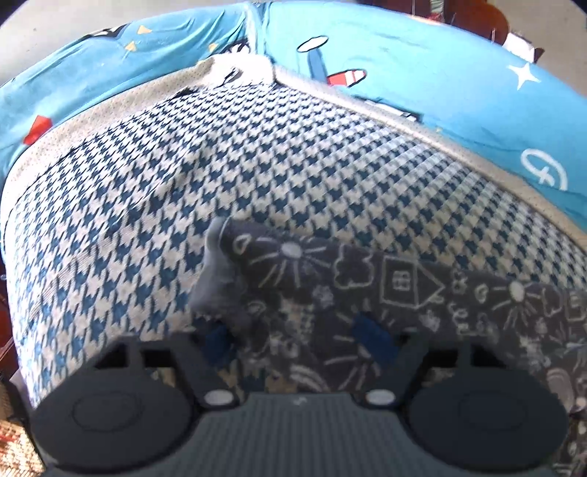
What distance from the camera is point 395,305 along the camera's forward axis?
16.9 centimetres

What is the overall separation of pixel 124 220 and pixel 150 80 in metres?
0.32

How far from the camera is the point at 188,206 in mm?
219

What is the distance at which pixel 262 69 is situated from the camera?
0.41m

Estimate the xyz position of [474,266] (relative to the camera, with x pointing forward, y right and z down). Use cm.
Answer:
(19.0, 14.3, 1.1)

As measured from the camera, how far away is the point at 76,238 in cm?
18.4

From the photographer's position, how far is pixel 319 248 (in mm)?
189

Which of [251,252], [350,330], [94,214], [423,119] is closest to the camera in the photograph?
[350,330]

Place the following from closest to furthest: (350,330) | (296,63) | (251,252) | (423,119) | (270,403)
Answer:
(270,403) < (350,330) < (251,252) < (423,119) < (296,63)

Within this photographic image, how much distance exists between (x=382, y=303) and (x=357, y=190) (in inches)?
4.45

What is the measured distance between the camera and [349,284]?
175mm

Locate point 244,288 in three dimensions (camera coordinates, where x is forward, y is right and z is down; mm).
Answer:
(166, -34, 22)

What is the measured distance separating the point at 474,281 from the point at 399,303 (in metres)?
0.07

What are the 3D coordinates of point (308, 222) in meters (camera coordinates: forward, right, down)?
(0.213, 0.007, -0.024)

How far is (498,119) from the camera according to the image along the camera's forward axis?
0.25m

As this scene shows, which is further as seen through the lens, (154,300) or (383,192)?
(383,192)

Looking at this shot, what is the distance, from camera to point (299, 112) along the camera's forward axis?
0.33 m

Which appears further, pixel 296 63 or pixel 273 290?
pixel 296 63

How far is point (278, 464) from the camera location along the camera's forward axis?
4.0 cm

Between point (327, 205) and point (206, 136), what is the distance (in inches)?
6.66

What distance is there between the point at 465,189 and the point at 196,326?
0.28 metres

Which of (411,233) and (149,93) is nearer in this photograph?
(411,233)

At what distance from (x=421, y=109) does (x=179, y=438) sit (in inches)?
16.52
